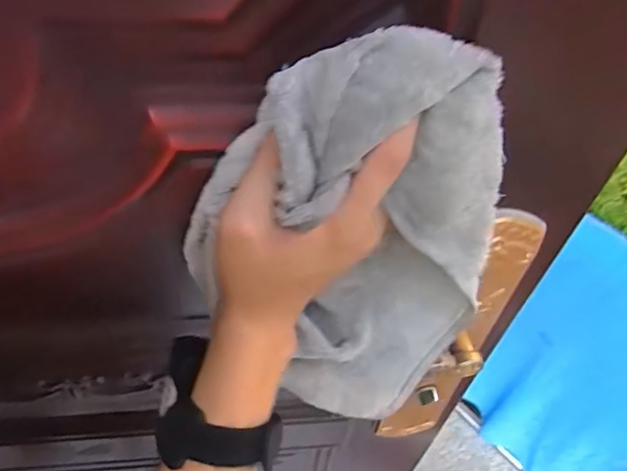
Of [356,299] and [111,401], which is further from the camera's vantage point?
[111,401]

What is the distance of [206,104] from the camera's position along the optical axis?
0.273 metres

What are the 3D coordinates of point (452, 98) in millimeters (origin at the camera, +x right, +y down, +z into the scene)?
(60, -59, 235)

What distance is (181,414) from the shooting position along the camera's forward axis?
310 mm

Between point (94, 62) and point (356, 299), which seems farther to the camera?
point (356, 299)

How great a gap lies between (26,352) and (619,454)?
0.964m

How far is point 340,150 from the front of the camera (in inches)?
9.17

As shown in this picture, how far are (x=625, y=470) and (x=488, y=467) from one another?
18.59 inches

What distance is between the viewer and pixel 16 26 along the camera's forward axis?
232mm

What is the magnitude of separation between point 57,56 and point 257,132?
9.5cm

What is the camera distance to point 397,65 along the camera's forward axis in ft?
0.722

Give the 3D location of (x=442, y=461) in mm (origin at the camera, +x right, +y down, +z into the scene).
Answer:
(333, 582, 1398)

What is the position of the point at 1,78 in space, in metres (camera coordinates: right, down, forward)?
(-0.143, -0.072, 0.249)

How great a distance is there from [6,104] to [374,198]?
181 millimetres

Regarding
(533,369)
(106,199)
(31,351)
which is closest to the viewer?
(106,199)

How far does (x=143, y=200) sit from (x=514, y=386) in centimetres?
100.5

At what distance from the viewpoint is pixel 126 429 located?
578 millimetres

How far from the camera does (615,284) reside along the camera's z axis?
0.795 metres

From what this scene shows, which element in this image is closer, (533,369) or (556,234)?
(556,234)

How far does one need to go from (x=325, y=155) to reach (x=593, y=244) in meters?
0.698

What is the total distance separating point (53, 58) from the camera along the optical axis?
24.5 centimetres

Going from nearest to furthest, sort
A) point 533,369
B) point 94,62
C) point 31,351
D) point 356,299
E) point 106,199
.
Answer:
1. point 94,62
2. point 106,199
3. point 356,299
4. point 31,351
5. point 533,369

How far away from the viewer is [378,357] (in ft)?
1.356
